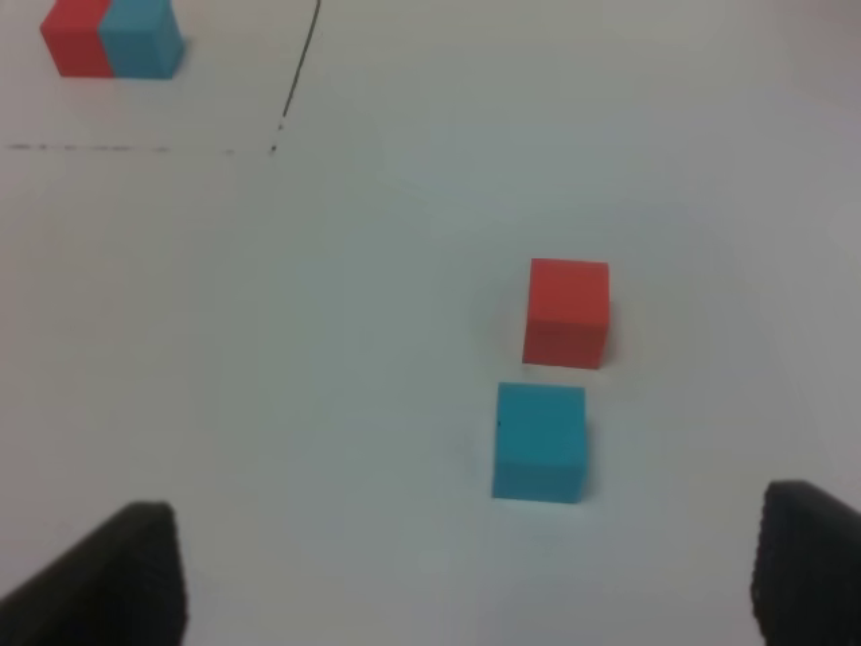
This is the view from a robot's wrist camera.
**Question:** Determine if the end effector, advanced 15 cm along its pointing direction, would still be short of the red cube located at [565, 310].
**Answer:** yes

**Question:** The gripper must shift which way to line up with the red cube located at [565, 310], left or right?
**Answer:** right

